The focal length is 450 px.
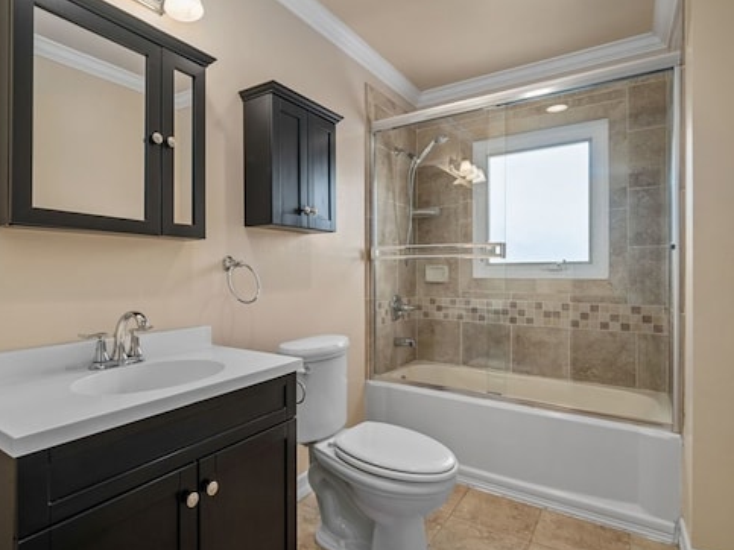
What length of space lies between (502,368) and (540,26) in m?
1.95

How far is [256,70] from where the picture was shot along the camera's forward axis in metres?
1.89

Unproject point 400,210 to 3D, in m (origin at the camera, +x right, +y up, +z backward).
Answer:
(0.21, 0.42, -2.96)

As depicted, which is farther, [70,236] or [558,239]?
[558,239]

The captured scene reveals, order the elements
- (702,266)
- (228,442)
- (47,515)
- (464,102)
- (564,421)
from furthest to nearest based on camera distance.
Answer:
(464,102)
(564,421)
(702,266)
(228,442)
(47,515)

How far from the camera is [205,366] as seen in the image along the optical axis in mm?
1373

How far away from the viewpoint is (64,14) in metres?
1.12

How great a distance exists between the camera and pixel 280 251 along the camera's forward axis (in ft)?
6.58

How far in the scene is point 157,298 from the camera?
1.46 m

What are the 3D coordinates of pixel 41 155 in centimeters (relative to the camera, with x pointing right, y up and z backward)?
(-86, 32, -109)

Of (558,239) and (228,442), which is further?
(558,239)

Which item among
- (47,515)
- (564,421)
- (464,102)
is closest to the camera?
(47,515)

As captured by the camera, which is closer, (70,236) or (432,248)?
(70,236)

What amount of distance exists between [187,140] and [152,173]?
0.65 feet

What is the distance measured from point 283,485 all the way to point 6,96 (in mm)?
1286

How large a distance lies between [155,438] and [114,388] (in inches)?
14.5

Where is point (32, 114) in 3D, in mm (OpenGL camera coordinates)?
(-860, 412, -1059)

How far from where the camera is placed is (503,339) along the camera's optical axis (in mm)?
2957

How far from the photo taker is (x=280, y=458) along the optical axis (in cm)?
130

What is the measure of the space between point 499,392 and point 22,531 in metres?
2.23

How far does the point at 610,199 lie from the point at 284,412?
2255mm

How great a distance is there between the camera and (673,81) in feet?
7.01

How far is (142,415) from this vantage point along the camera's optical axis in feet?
2.97
